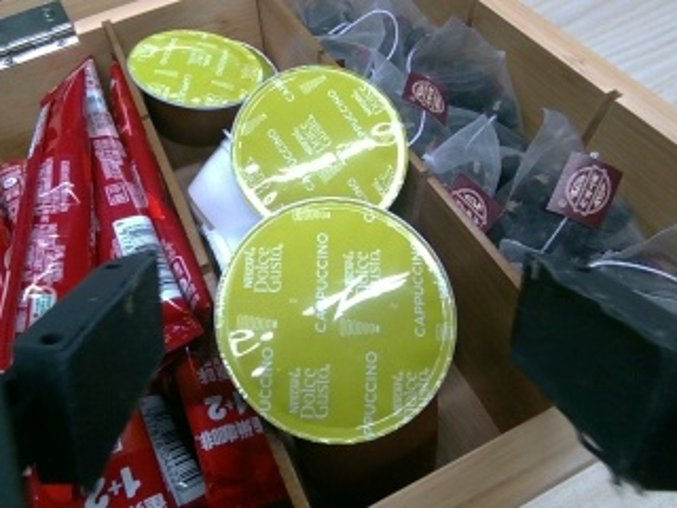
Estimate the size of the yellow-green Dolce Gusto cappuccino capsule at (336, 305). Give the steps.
Physical size ≈ 5.3 cm
Opposite edges: (336, 200), (336, 443)
Size in pixels = 443 - 200 = 243 px
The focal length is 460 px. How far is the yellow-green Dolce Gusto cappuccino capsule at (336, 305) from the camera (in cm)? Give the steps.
Distance = focal length · physical size / size in pixels = 460 · 5.3 / 243 = 10.0 cm
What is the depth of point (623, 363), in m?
0.064
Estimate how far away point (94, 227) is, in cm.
14.0
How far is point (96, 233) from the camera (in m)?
0.140
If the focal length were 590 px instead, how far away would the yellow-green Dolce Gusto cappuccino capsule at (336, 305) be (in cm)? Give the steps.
Distance = focal length · physical size / size in pixels = 590 · 5.3 / 243 = 12.9 cm
